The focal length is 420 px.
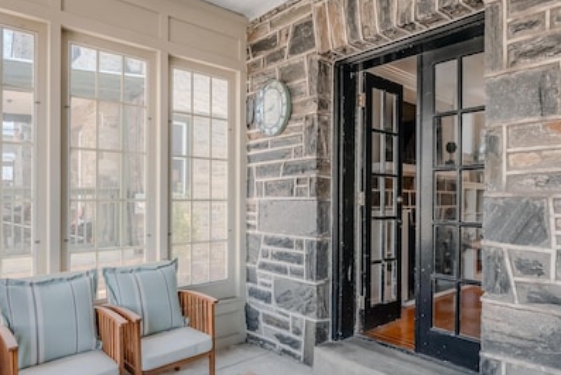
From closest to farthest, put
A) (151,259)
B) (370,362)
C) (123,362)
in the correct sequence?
1. (123,362)
2. (370,362)
3. (151,259)

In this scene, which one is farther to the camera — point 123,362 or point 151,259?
point 151,259

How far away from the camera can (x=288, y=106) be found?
342 centimetres

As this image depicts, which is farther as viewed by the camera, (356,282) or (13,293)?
(356,282)

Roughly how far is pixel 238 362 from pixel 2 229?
75.4 inches

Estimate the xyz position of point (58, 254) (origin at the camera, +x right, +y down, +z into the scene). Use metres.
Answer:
(-1.49, 0.46, 2.82)

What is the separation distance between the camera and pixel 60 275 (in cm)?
261

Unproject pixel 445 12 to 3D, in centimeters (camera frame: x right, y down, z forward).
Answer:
(96, -101, 246)

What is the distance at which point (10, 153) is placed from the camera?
273cm

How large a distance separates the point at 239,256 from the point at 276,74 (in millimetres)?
1629

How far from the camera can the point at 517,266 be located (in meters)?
2.01

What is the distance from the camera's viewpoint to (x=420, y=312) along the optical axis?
282cm

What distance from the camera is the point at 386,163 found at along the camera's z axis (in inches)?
144

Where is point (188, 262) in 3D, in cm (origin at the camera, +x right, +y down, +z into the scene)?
(-77, 64, 350)

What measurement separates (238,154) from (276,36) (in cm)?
106

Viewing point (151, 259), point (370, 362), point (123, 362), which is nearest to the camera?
point (123, 362)

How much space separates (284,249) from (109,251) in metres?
1.35

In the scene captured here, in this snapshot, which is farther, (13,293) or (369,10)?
(369,10)

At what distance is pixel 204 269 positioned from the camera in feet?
11.8

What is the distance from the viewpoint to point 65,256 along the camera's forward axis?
114 inches

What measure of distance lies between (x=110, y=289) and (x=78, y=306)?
296 mm

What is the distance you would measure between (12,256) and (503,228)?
293cm

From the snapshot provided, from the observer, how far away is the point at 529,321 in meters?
1.94
